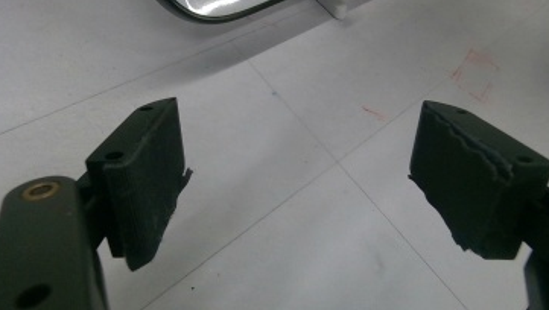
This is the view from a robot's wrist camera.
Prompt: What's the distance from my viewpoint to the spot at (x=396, y=29)? I need it in millimetres. Format: JSON
Response: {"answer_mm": 230}

Prompt: Estimate the camera's range to the spot at (x=198, y=292). I need it in millimetres. Format: JSON
Response: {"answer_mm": 127}

Prompt: Between the spot at (x=19, y=134) and the spot at (x=110, y=177), what's closest to the camera? Format: JSON
Response: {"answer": "spot at (x=110, y=177)"}

Prompt: I need to know if the spot at (x=508, y=243) is closer than 100 mm to the camera. Format: JSON
Response: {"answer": true}

Prompt: Let me know the depth of the spot at (x=49, y=38). I need it in millimetres. Format: JSON
Response: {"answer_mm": 165}

Prompt: Tell me how far into the scene the spot at (x=254, y=110) sits, measured from the camera. I need it in millimetres. Format: JSON
Response: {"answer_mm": 172}

